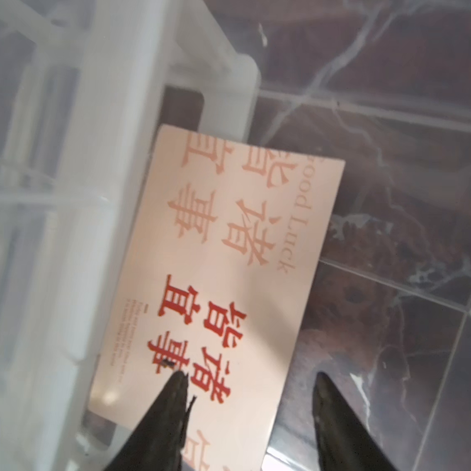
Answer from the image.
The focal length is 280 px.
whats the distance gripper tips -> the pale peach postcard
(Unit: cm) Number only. 6.8
